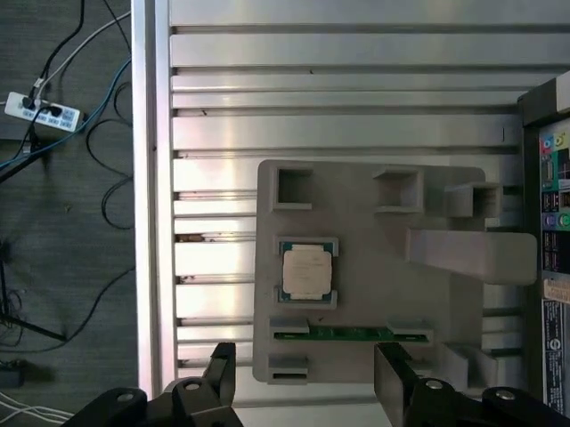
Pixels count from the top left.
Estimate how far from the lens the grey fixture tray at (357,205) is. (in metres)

0.330

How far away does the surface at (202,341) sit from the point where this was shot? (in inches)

13.2

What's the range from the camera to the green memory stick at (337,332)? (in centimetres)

31.8

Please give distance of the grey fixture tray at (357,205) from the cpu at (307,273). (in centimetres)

7.9

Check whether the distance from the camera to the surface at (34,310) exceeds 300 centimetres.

nope

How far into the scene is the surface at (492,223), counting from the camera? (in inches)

13.4

